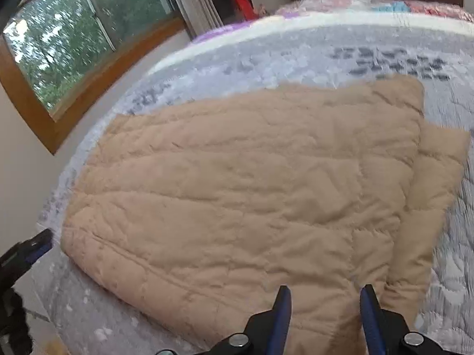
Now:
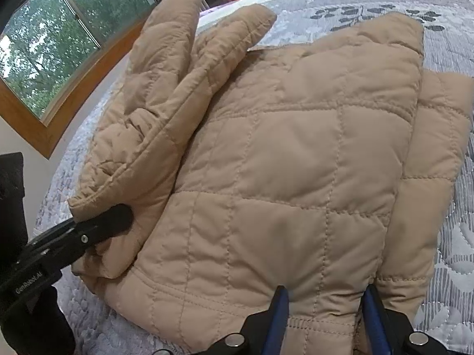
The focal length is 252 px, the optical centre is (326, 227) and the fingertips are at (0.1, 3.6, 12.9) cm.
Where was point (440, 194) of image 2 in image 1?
[435, 219]
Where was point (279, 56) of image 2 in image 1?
[304, 98]
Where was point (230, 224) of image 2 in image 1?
[274, 240]
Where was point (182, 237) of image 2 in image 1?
[225, 247]
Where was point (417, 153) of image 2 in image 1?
[417, 190]
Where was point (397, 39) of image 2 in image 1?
[404, 100]
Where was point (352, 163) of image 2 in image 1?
[370, 196]
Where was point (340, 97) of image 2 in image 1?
[360, 149]
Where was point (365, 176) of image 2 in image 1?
[380, 204]
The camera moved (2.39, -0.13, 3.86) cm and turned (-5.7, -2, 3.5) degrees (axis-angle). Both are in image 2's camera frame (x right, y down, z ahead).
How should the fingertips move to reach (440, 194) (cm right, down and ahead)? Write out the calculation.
Match in image 1: (435, 219)
Lens distortion: too large to triangulate
Depth ≈ 11.9 cm
Right of the camera ≈ 5.8 cm
Down from the camera ≈ -1.7 cm
Offset = (right, down, depth) - fingertips = (5.8, -1.7, 11.9) - (0.1, 3.6, 12.9) = (5.7, -5.3, -1.0) cm
Would the fingertips close on that exact spot? no
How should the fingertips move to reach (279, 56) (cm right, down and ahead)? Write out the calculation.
Match in image 1: (304, 98)
Lens distortion: too large to triangulate
Depth ≈ 16.8 cm
Right of the camera ≈ -3.8 cm
Down from the camera ≈ -13.9 cm
Offset = (right, down, depth) - fingertips = (-3.8, -13.9, 16.8) - (0.1, 3.6, 12.9) = (-3.9, -17.5, 3.9) cm
Would the fingertips close on that exact spot? no
